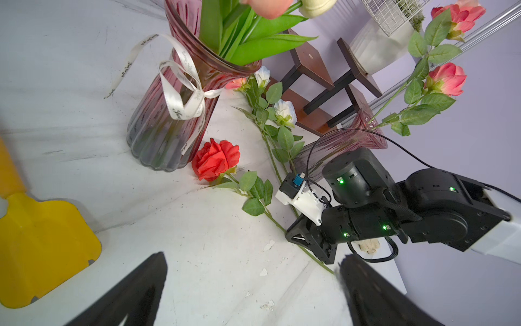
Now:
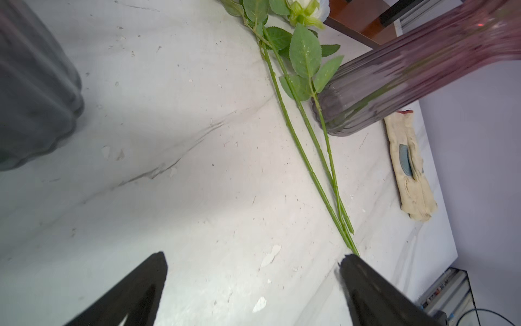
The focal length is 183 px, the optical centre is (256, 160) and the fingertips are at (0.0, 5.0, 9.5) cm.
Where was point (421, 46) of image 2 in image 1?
[339, 138]
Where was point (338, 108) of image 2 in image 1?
[304, 167]
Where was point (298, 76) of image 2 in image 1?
[282, 149]
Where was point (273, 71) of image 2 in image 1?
[269, 146]
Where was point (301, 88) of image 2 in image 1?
[283, 155]
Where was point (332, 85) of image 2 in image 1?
[299, 155]
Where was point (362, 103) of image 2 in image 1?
[318, 163]
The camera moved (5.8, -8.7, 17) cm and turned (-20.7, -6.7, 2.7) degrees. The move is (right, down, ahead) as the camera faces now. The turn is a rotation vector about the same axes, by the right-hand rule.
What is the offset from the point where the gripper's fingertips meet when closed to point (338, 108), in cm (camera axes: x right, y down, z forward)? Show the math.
Match in image 1: (304, 167)
Lens distortion: small, but non-square pixels can throw off triangulation
Depth by eye ≈ 26.2 cm
Right of the camera ≈ 11.8 cm
Down from the camera ≈ -7.0 cm
From the fingertips = (right, down, depth) - fingertips = (11.8, -7.0, 26.2) - (0.0, 5.0, 9.5) = (11.8, -12.0, 16.7) cm
Between the fingers? no
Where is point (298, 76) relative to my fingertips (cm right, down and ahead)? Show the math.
Match in image 1: (282, 149)
Lens distortion: small
Without the rotation = (282, 149) rotated by (20.7, 6.7, -2.7) degrees = (306, 75)
Disparity in x = 306 - 298 = 8 px, too small to triangulate
Depth by eye ≈ 26.5 cm
Right of the camera ≈ 6.2 cm
Down from the camera ≈ -11.4 cm
From the fingertips = (right, down, depth) - fingertips = (6.2, -11.4, 26.5) - (0.0, 5.0, 9.5) = (6.2, -16.4, 17.0) cm
Between the fingers? no
